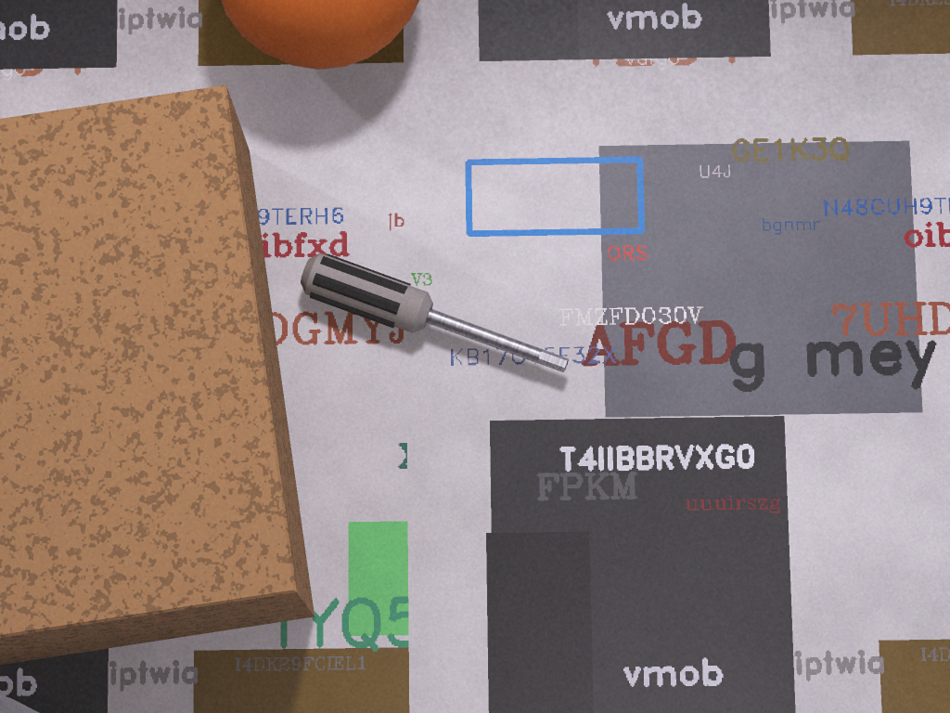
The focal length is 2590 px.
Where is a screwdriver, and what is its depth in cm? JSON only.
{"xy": [401, 305], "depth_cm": 91.1}
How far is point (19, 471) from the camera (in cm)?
83.5
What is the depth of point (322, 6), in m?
0.886
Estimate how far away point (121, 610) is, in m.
0.826
